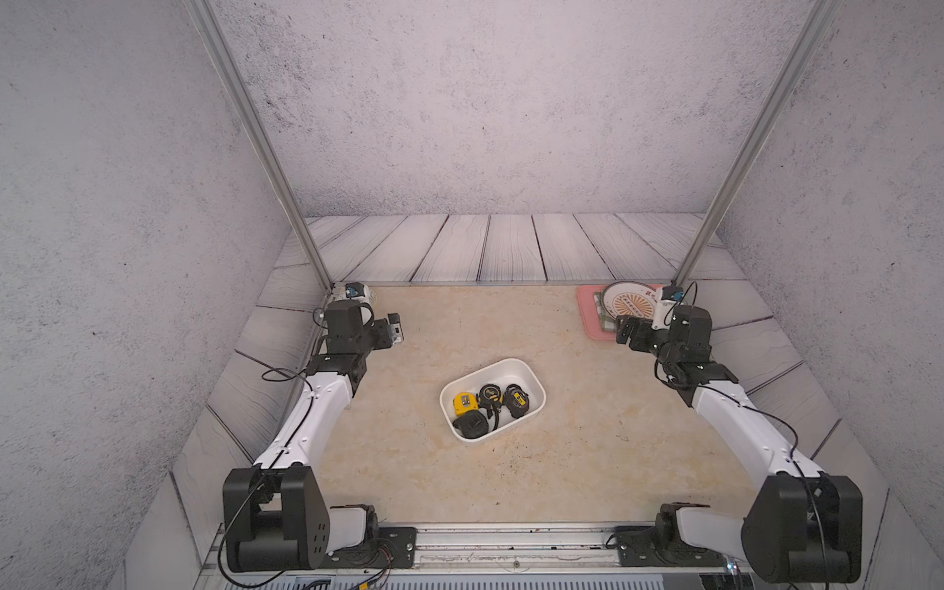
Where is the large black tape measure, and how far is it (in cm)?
(473, 424), 87.9 cm
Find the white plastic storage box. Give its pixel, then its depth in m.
(512, 371), 0.968 m
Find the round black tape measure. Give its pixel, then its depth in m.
(490, 397), 0.930 m
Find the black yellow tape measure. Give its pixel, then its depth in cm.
(516, 401), 91.8 cm
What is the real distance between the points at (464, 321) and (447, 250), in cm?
23.6
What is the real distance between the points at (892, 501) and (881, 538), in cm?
7.4
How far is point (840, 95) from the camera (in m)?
0.70
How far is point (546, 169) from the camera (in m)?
0.98
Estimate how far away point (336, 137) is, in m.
0.92
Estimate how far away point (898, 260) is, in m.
0.61
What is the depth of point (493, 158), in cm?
96.1
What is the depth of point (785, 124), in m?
0.83
